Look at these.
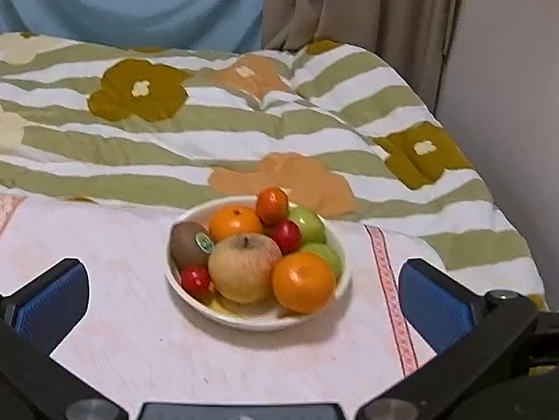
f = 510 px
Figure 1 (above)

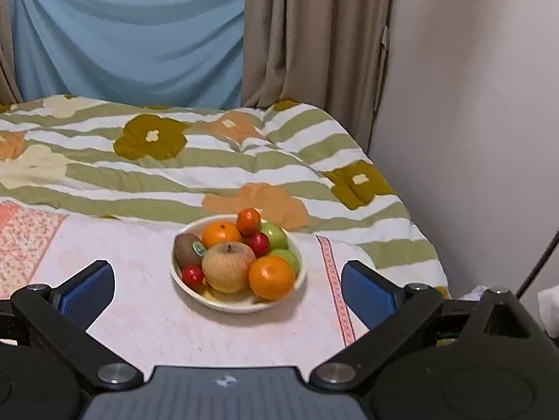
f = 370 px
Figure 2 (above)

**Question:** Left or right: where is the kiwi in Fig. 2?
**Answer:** left

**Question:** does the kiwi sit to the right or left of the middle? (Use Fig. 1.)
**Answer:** left

